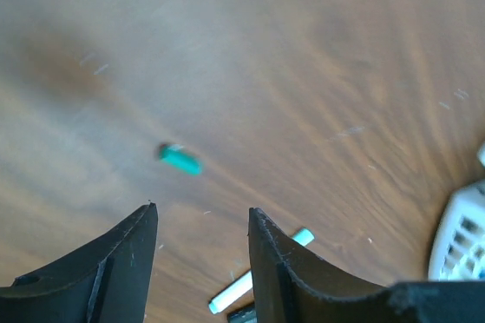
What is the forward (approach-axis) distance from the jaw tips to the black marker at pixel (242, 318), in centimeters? 3.0 centimeters.
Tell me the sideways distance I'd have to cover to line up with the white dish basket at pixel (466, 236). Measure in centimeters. Right 29.8 centimeters.
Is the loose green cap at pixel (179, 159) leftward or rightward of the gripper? Left.
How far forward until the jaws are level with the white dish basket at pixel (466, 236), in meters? 0.112 meters.
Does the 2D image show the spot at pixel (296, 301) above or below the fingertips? Below.
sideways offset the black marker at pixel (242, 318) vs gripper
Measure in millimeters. Right 32 millimeters.
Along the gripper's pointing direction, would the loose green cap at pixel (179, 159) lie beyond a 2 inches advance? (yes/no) Yes.
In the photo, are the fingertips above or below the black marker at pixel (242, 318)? Above.
